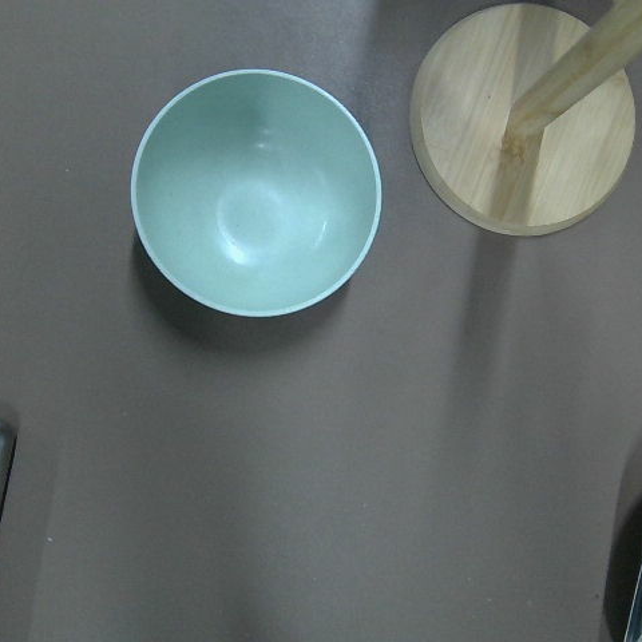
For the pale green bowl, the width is 5.3 in.
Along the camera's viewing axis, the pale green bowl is 14.9 in out.
